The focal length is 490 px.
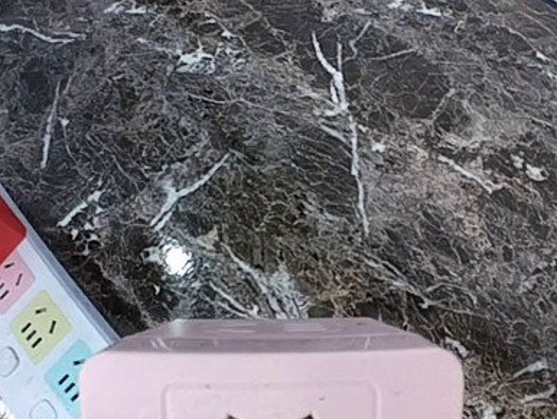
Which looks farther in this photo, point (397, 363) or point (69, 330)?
point (69, 330)

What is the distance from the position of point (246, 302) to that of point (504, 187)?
0.595 feet

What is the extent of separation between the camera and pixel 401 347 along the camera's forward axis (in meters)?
0.071

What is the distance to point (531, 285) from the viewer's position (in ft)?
0.895

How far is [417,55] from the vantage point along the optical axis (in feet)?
1.153

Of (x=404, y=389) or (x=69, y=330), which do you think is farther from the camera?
(x=69, y=330)

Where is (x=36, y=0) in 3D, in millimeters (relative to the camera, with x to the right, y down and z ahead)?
(-246, -218, 439)

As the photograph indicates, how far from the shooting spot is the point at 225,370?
0.068m

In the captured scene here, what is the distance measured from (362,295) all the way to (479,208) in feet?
0.311

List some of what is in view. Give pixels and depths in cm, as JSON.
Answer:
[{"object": "strip", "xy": [12, 344], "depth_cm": 25.9}]

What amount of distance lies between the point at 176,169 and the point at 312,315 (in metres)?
0.134

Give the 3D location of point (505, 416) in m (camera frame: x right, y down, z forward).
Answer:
(0.130, 0.115, 0.243)

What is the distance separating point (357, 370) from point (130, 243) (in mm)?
265

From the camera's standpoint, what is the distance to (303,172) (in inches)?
12.58

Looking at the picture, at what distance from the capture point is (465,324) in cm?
26.8

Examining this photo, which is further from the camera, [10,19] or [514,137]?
[10,19]

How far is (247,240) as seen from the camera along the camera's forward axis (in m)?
0.304

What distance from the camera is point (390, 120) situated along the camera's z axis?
0.329 m
